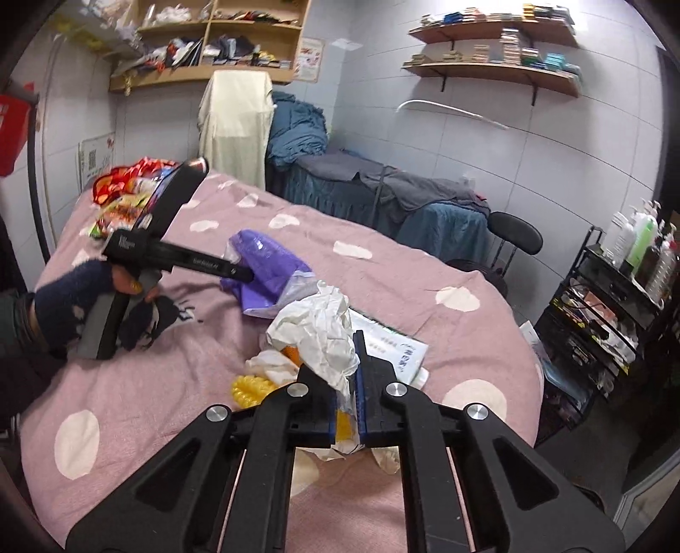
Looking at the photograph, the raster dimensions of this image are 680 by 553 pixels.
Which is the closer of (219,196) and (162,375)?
(162,375)

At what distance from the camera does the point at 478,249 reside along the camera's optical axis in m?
1.169

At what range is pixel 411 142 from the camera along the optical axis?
1.728m

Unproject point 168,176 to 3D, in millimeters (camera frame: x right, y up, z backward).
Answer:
(-167, 93, -193)

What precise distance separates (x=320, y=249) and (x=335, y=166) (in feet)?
3.829

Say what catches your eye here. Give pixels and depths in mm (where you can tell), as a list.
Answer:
- yellow corn cob [250,389]: 179 mm
- black chair [514,232]: 1049 mm
- crumpled white paper [318,328]
- bag [268,263]: 259 mm
- green-and-white carton [395,352]

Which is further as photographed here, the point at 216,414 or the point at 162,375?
the point at 162,375

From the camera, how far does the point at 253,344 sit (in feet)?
0.858

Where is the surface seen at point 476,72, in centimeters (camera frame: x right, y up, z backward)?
(75.3, 115.7, -101.6)

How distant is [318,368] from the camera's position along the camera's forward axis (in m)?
0.082

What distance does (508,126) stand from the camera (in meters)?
1.039

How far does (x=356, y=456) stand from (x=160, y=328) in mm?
226

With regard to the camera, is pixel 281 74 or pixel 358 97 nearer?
pixel 281 74

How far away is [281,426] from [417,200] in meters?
0.970

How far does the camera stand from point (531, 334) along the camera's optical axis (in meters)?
0.605

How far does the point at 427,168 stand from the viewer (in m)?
1.634

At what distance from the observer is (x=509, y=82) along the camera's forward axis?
92.7 centimetres

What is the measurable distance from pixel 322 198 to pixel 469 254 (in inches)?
32.63
